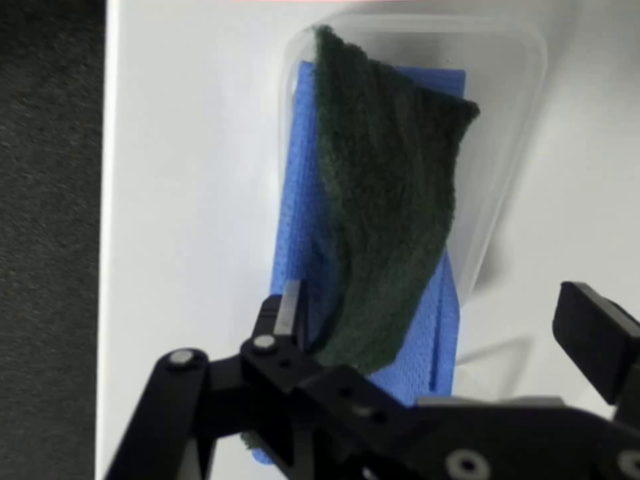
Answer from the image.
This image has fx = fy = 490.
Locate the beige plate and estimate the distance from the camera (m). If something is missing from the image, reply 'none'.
none

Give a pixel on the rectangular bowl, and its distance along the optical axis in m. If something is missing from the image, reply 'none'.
(499, 113), 0.286 m

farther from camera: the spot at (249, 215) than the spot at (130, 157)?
Yep

